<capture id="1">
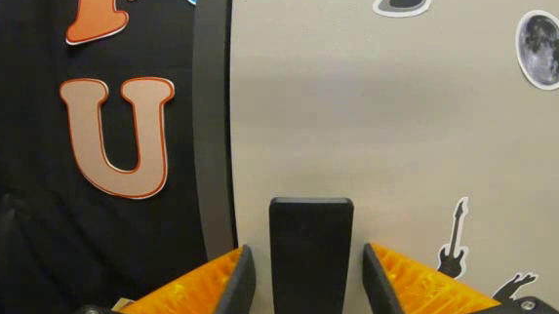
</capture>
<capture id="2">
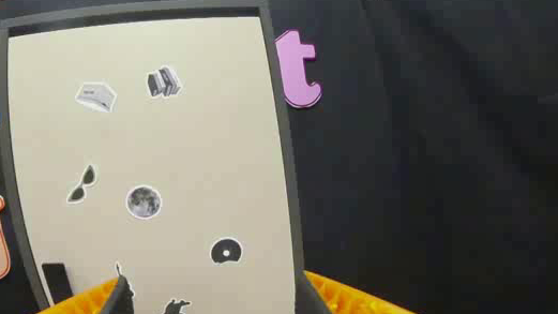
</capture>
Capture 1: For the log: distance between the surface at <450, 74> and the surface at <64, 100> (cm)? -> roughly 68.7 cm
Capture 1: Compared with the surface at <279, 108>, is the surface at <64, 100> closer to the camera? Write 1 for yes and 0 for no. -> 0
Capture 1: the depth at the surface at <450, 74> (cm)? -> Its depth is about 12.2 cm.
